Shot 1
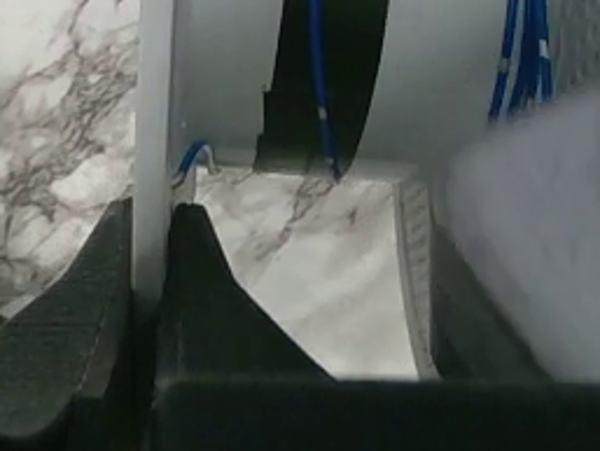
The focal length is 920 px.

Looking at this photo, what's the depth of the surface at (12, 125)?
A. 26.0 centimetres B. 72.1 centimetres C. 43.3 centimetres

C.

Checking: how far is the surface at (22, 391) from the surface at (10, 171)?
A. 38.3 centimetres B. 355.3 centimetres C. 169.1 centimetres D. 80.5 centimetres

A.

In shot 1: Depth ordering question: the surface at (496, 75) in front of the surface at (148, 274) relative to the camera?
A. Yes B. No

B.

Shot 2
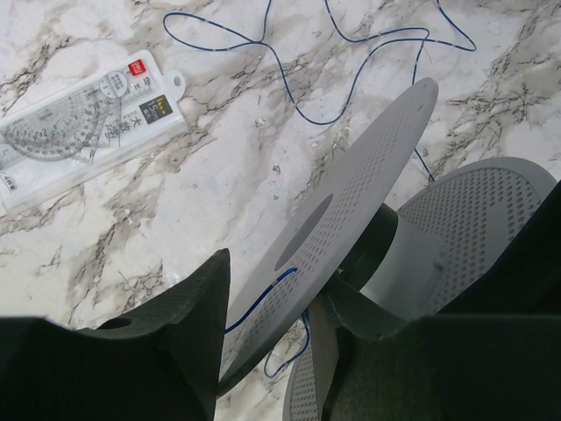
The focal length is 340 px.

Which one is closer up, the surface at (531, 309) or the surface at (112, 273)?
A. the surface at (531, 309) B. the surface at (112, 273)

A.

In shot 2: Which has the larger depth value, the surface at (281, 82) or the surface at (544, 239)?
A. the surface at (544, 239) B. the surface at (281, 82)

B.

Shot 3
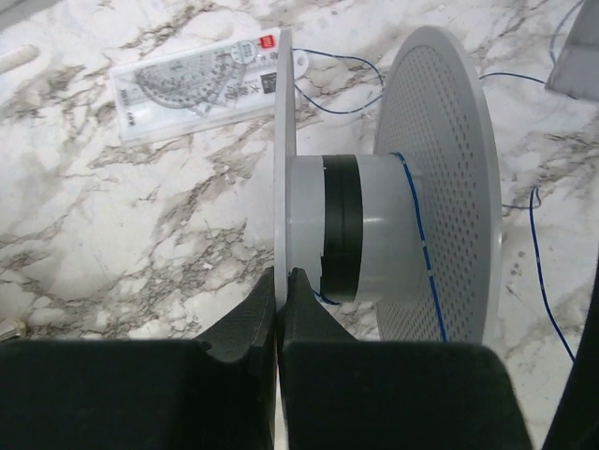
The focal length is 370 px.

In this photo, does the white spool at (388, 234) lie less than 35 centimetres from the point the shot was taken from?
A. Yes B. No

A.

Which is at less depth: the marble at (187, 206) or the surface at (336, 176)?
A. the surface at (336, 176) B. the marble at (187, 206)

A.

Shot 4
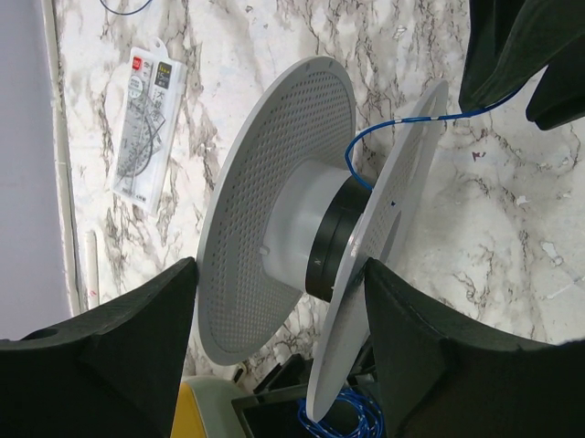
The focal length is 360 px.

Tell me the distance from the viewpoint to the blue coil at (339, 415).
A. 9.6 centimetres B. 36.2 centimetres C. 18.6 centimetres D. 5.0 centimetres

B.

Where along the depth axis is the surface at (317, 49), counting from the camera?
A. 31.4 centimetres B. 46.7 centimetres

A.

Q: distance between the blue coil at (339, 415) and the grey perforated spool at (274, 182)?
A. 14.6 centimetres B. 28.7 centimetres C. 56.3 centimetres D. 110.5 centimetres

B.

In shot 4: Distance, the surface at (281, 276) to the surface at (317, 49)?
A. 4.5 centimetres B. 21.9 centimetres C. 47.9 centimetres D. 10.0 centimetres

B.

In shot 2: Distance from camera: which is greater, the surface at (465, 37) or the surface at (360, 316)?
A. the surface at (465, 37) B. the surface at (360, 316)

A.

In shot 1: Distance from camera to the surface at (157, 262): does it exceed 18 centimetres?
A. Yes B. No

B.

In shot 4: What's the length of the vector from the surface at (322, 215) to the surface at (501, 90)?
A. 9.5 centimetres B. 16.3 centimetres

A.

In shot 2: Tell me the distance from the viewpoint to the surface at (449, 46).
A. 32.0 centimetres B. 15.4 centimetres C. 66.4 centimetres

A.

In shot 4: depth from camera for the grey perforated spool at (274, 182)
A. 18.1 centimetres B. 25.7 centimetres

A.

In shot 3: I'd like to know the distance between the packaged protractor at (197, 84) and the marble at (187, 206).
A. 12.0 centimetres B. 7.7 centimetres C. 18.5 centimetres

A.

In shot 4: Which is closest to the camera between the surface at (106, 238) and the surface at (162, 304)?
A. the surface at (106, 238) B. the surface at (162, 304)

B.

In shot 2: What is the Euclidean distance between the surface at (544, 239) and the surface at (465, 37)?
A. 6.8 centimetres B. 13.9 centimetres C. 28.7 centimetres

C.

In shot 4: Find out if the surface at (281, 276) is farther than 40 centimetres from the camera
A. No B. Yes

A.

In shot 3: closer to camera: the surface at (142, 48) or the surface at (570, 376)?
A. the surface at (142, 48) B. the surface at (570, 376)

B.

